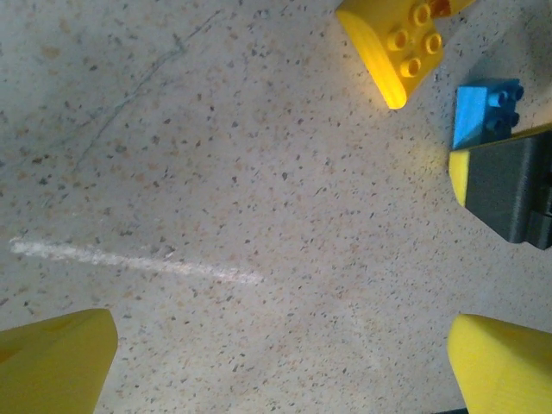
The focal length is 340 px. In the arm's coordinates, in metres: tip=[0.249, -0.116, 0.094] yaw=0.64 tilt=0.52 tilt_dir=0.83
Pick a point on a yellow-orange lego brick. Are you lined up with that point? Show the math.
Yellow-orange lego brick: at (393, 34)
Spot straight below the gripper: (195, 221)
Offset right in the image: about 0.091 m
Offset up in the image: about 0.082 m
Image right, in the arm's axes = (cos(yaw), sin(yaw)) = (cos(0.64), sin(0.64)) = (0.802, 0.597)
Image up, in the arm's axes = (-sin(yaw), cos(yaw)) = (-0.597, 0.802)
Move = offset right * image right + offset up * image up = 0.091 * (0.802, 0.597) + 0.082 * (-0.597, 0.802) = (0.024, 0.120) m
Goal = tip + move = (0.249, -0.116) + (0.024, 0.120) = (0.273, 0.004) m
Distance to move = sqrt(0.024^2 + 0.120^2) = 0.122 m
Lined up (within 0.02 m)? 0.122 >= 0.02, so no
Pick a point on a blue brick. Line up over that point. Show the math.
Blue brick: at (486, 120)
Spot straight below the gripper: (195, 221)
Offset right in the image: about 0.178 m
Offset up in the image: about 0.038 m
Image right, in the arm's axes = (cos(yaw), sin(yaw)) = (cos(0.64), sin(0.64)) = (0.802, 0.597)
Image up, in the arm's axes = (-sin(yaw), cos(yaw)) = (-0.597, 0.802)
Move = offset right * image right + offset up * image up = 0.178 * (0.802, 0.597) + 0.038 * (-0.597, 0.802) = (0.120, 0.137) m
Goal = tip + move = (0.249, -0.116) + (0.120, 0.137) = (0.369, 0.021) m
Distance to move = sqrt(0.120^2 + 0.137^2) = 0.182 m
Already lined up (within 0.02 m)? 0.182 >= 0.02, so no
